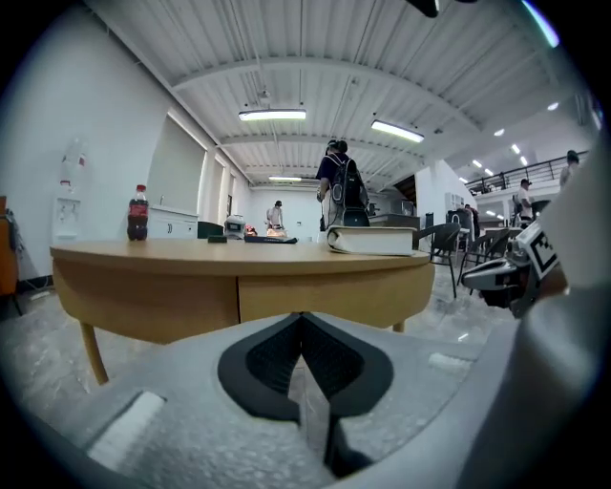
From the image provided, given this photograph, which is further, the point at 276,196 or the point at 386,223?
the point at 276,196

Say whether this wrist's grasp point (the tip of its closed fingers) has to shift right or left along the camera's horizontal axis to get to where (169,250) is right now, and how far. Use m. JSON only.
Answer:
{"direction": "left", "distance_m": 0.196}

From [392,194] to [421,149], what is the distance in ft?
8.60

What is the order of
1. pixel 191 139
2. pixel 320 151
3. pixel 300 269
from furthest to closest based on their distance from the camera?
1. pixel 320 151
2. pixel 191 139
3. pixel 300 269

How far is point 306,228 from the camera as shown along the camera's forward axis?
5.34m

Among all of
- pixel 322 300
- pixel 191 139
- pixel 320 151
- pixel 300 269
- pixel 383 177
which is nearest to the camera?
pixel 300 269

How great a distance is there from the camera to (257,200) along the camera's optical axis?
17.650 ft

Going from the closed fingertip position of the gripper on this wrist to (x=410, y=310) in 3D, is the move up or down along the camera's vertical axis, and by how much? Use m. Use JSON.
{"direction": "down", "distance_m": 0.085}

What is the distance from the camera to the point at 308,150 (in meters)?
3.73

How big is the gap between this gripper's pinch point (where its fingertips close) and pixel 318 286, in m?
0.06

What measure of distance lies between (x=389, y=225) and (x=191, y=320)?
161.5 cm

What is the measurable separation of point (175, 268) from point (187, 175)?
3.48m

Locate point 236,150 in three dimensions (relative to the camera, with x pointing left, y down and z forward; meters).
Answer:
(1.894, -2.717, 3.630)

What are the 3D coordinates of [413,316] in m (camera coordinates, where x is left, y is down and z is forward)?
(-0.733, 0.482, 0.733)

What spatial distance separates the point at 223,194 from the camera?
3.98m

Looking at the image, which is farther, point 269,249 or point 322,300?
point 269,249

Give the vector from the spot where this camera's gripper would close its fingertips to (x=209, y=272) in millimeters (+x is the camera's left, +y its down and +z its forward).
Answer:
(94, -25, 12)

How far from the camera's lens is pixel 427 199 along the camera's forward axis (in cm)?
342.9

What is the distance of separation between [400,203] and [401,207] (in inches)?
6.09

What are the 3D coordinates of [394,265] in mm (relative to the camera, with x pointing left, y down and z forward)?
(-142, 36, 194)

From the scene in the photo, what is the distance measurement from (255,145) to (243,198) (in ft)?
7.16

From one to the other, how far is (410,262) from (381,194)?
6500 mm

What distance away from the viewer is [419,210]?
371.0 centimetres

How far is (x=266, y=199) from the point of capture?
5.38m

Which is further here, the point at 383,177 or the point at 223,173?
the point at 383,177

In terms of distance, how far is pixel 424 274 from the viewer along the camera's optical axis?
235mm

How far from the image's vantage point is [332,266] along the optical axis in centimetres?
16.1
